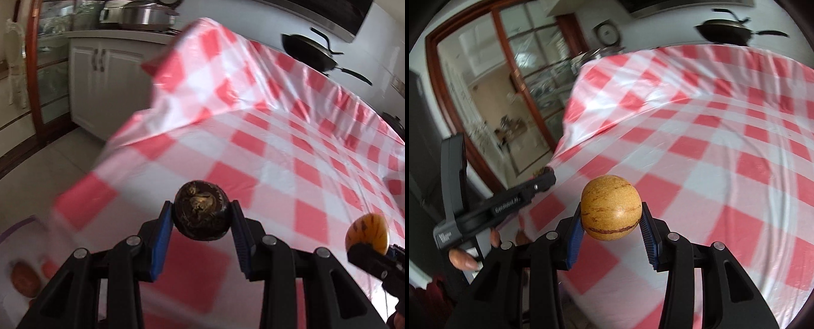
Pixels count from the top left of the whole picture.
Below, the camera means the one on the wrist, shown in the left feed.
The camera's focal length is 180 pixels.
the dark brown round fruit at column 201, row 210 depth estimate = 10.5 cm
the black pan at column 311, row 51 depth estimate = 55.4 cm
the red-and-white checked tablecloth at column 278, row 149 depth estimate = 29.9 cm
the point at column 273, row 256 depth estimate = 6.5 cm
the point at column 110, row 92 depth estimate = 83.7 cm
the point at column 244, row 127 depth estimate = 32.8 cm
